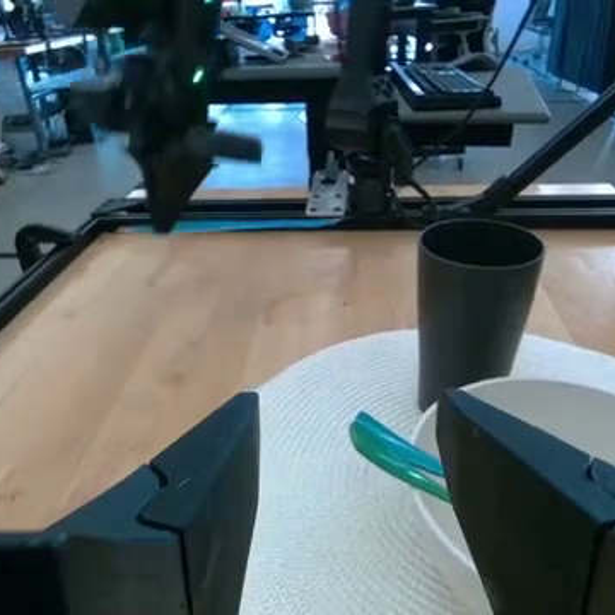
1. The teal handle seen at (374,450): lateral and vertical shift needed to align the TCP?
26 millimetres to the right and 88 millimetres down
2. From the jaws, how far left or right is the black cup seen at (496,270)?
104 millimetres to the right
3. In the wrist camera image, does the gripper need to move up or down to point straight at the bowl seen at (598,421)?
down
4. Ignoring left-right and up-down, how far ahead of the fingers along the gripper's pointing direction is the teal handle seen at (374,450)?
approximately 118 millimetres
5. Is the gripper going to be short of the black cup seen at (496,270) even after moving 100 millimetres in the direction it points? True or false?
true
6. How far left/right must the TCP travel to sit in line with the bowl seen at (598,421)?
162 millimetres to the right
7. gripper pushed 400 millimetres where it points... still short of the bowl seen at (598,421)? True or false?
false
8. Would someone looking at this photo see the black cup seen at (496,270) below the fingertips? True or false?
false
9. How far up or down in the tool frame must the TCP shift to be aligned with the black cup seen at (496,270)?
29 millimetres down
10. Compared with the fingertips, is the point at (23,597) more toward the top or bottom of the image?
bottom
